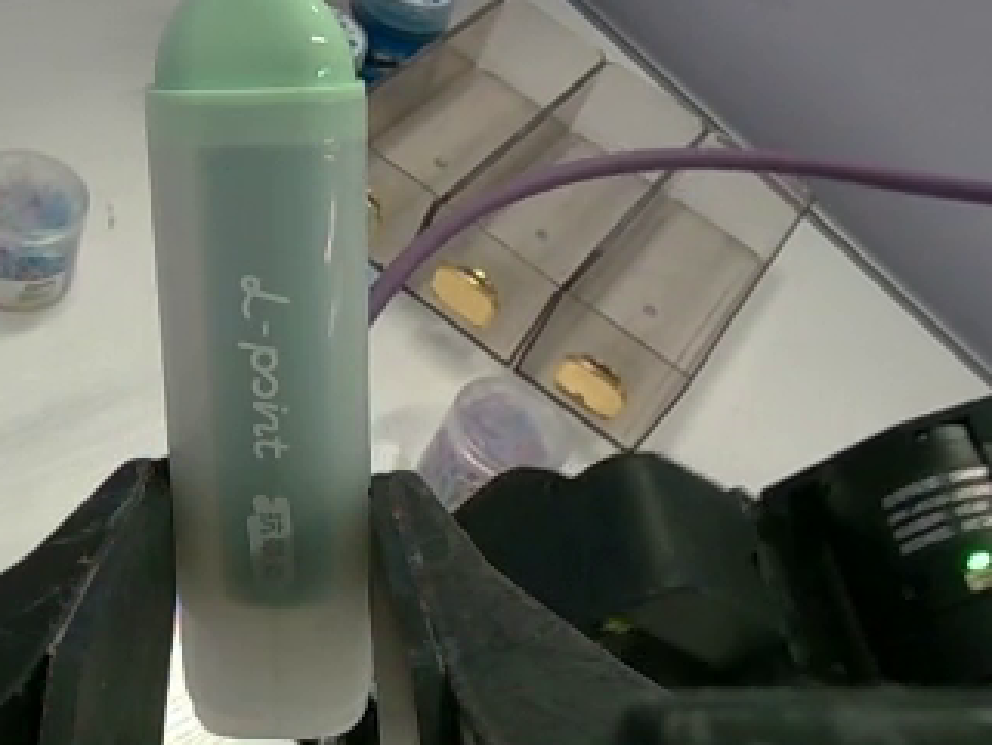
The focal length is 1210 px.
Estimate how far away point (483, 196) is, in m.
0.51
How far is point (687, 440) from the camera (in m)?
0.66
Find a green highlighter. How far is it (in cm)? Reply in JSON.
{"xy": [261, 100], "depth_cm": 12.4}
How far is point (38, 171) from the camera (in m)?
0.57
